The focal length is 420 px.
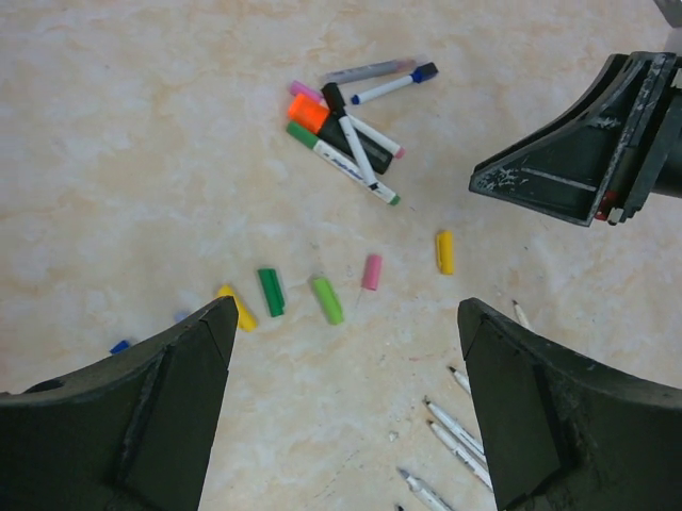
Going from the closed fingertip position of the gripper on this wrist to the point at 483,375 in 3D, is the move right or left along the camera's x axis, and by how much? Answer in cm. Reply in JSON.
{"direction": "right", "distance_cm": 3.9}

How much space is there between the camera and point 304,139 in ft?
1.235

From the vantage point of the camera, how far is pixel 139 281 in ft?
1.049

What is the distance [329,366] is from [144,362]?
0.893 feet

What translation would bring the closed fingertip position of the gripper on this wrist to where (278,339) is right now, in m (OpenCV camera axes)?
(-0.057, 0.049, 0.193)

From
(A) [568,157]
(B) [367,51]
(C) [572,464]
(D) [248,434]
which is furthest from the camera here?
(B) [367,51]

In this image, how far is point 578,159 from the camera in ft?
0.842

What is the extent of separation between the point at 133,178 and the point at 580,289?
0.449m

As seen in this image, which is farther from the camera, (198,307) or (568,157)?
(198,307)

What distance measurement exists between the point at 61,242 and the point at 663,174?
410 mm

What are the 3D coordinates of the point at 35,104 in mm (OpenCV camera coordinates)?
(-244, -119, 323)

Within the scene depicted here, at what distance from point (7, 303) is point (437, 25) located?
0.480m

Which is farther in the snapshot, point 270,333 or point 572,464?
point 270,333

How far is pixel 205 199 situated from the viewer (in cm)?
34.7

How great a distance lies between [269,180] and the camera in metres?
0.367

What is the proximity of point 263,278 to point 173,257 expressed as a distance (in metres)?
0.073

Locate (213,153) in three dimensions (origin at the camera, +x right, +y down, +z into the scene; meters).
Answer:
(-0.114, -0.088, 0.357)

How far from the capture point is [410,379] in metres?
0.369

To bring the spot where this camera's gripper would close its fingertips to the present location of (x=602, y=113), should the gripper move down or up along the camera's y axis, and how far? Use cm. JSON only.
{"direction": "up", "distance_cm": 10.2}

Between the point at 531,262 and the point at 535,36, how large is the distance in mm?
286

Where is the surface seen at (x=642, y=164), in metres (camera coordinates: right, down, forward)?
(0.170, -0.053, 0.237)

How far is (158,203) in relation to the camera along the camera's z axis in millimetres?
335

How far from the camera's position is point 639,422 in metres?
0.057

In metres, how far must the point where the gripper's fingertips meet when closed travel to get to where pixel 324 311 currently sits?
0.212

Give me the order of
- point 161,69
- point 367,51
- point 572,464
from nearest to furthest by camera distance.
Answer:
point 572,464
point 161,69
point 367,51

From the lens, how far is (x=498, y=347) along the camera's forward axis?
4.32 inches

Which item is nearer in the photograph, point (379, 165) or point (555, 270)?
point (379, 165)
